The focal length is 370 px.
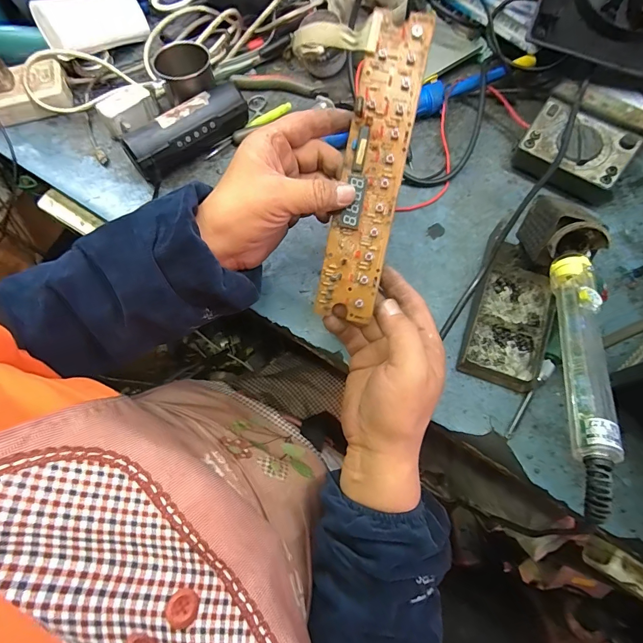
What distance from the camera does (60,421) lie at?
0.22 meters

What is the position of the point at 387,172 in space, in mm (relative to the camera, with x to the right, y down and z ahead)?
(54, -123, 311)

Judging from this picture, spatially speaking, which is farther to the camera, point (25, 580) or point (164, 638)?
point (164, 638)

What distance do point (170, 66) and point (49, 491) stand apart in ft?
1.57

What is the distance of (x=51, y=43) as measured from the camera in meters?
0.49

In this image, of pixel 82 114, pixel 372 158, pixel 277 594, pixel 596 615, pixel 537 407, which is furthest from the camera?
pixel 596 615

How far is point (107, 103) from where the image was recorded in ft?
1.53

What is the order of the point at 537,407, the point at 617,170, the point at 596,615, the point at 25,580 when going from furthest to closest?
the point at 596,615 > the point at 617,170 > the point at 537,407 > the point at 25,580

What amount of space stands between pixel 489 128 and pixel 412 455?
0.43m

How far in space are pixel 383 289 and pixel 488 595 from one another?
0.49 m

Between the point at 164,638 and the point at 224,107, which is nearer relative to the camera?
the point at 164,638

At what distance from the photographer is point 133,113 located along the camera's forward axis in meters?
0.48

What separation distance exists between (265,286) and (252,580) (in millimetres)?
271

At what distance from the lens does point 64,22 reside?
0.50m

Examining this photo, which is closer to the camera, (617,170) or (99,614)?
(99,614)

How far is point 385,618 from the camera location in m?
0.26

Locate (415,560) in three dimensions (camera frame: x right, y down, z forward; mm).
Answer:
(66, 167, 259)

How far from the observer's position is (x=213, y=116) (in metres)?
0.45

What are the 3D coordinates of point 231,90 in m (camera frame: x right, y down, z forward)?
(-0.110, -0.282, 0.461)

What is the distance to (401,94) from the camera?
1.010 ft

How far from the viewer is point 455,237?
16.84 inches

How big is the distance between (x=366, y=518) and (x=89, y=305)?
279 millimetres

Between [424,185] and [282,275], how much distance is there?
0.678ft
